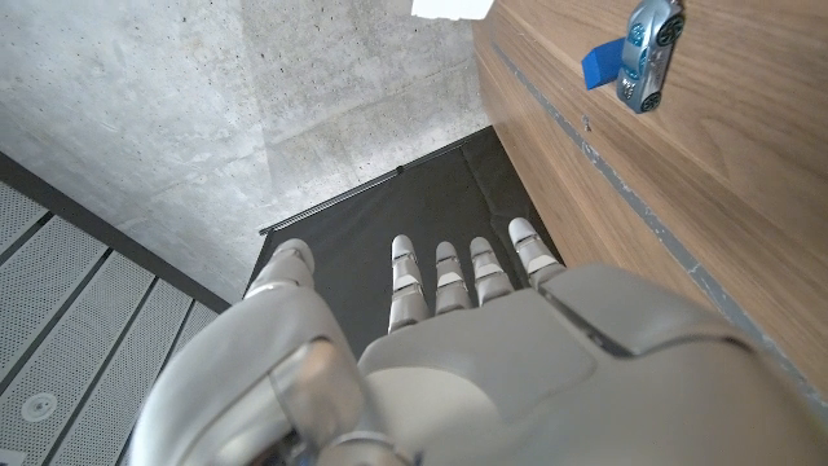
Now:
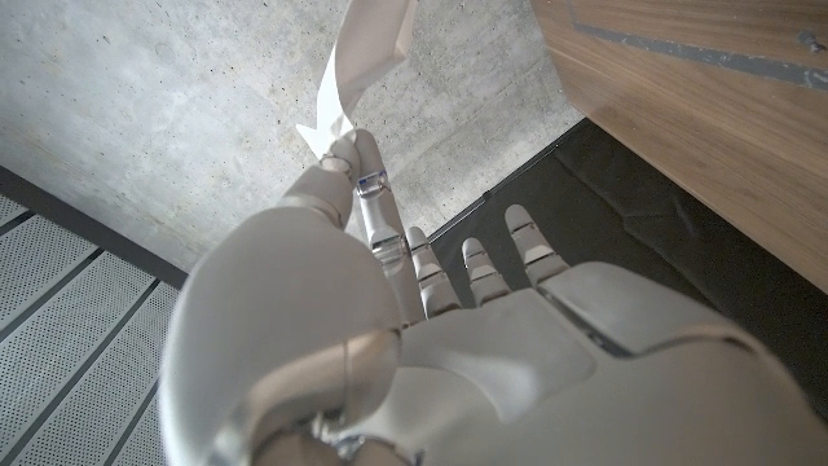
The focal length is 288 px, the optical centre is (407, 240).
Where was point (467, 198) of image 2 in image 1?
[383, 167]
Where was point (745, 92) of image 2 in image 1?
[562, 144]
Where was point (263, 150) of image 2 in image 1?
[158, 46]
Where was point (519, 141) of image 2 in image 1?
[437, 128]
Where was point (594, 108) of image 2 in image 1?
[496, 120]
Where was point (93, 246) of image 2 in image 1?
out of view
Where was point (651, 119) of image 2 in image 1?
[523, 143]
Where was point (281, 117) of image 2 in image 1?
[188, 14]
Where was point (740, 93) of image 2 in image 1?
[560, 143]
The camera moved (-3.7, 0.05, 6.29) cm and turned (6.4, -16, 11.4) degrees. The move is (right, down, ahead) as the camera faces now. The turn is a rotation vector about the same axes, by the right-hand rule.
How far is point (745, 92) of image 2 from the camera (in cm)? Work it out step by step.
Match in image 1: (562, 144)
Lens distortion: small, but non-square pixels can throw off triangulation
Estimated depth ≈ 28.8 cm
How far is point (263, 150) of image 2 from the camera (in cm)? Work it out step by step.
Match in image 1: (158, 46)
Lens distortion: small, but non-square pixels can throw off triangulation
Estimated depth ≈ 91.4 cm
